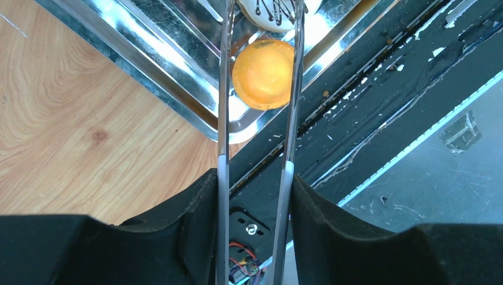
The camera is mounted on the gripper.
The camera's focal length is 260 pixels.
> How much more must the gripper move forward for its fingers to be level with the orange pastry near (263, 73) (mm)? Leave out the unit.
106
> Could you work out how far sideways the hand must move to line up with the orange pastry near (263, 73) (mm)?
right 5
